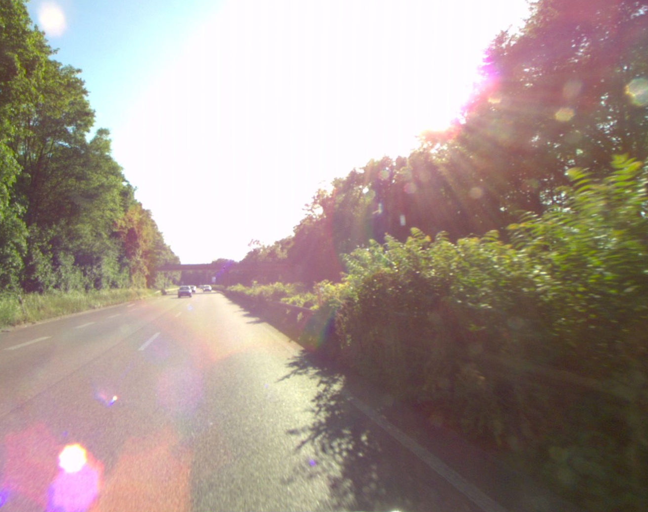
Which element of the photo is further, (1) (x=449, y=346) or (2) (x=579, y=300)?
(1) (x=449, y=346)

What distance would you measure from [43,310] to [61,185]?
23.4 meters

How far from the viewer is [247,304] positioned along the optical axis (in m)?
32.9

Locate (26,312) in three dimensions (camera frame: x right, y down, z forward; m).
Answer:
(-14.83, 2.76, 19.52)

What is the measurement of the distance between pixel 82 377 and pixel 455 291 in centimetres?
648

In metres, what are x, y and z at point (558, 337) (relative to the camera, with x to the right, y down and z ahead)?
(1.89, 0.72, 4.47)

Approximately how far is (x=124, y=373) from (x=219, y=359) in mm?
2326

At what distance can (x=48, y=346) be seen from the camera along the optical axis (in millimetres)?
11263

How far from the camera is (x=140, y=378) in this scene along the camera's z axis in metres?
7.57

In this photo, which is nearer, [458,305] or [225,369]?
[458,305]

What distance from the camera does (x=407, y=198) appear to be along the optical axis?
127ft

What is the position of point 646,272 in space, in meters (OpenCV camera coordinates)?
(2.09, 0.14, 3.75)

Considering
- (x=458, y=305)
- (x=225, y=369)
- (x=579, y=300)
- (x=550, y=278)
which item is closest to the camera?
(x=579, y=300)

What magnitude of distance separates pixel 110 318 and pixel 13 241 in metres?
7.83

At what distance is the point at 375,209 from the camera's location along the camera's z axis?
53.2 meters

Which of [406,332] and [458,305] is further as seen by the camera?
[406,332]

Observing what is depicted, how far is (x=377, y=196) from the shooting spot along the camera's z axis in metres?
50.7

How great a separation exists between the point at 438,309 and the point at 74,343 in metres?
11.2

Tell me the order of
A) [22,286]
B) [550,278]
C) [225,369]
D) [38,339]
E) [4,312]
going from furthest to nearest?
[22,286]
[4,312]
[38,339]
[225,369]
[550,278]

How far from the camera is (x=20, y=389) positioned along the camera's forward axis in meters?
6.41

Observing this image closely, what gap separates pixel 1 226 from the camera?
2271 centimetres

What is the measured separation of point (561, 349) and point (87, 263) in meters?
42.5

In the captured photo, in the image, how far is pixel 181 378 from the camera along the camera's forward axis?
763 centimetres
